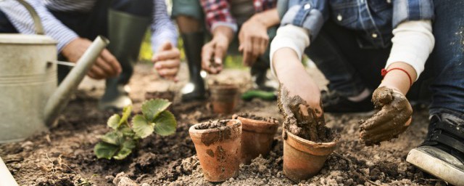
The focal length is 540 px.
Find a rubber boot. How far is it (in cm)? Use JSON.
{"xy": [125, 54], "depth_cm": 160.7}
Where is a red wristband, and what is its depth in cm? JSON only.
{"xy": [386, 72], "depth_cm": 93.6}
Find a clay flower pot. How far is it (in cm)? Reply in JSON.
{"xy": [217, 148], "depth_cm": 86.9}
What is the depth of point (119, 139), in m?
1.072
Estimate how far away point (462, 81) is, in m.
0.973
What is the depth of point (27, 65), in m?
1.136
